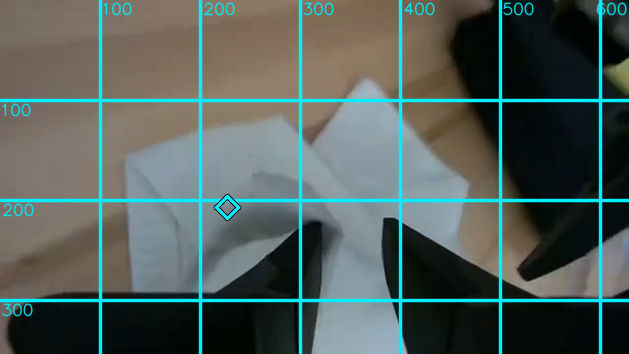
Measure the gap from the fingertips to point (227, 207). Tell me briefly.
Point (227, 207) lies roughly 9 cm from the fingertips.
